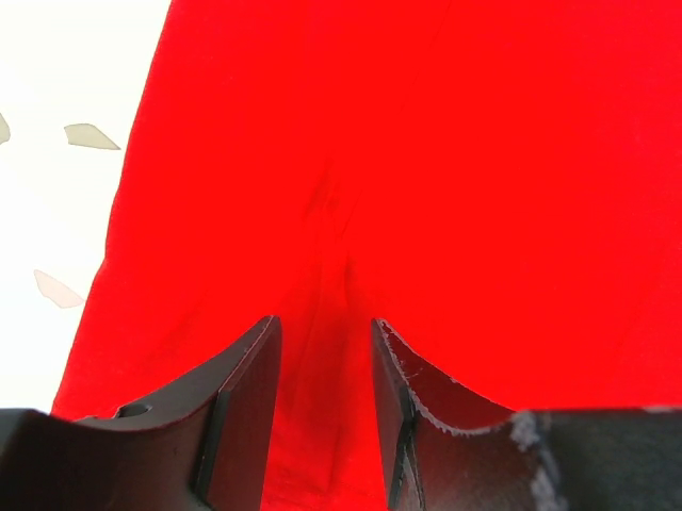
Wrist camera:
- Do you think pixel (x=580, y=398) or pixel (x=190, y=374) is closer to the camera?
= pixel (x=190, y=374)
- How far from the camera would you say pixel (x=256, y=317) is? Give it in mm.
= 189
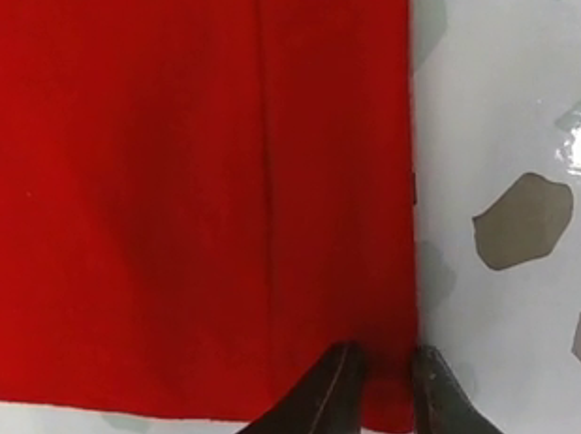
- Do you think pixel (x=10, y=196) or pixel (x=561, y=25) is closer to the camera?
= pixel (x=561, y=25)
- How far from the camera would you say pixel (x=59, y=40) is? Give it in mm.
= 134
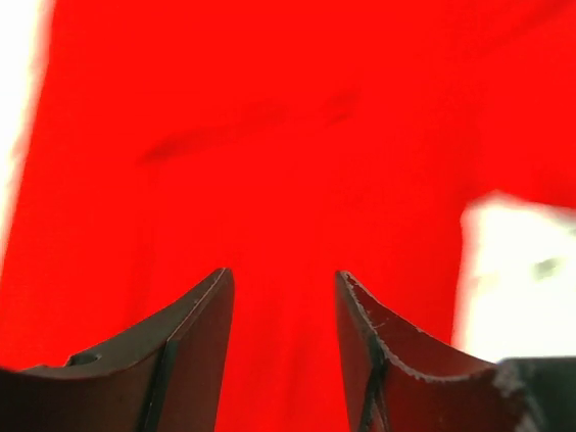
- Do you think pixel (x=423, y=32) or pixel (x=146, y=372) is closer to the camera?
= pixel (x=146, y=372)
- How far from the camera would you say pixel (x=172, y=373) is? Give it in mm.
= 78
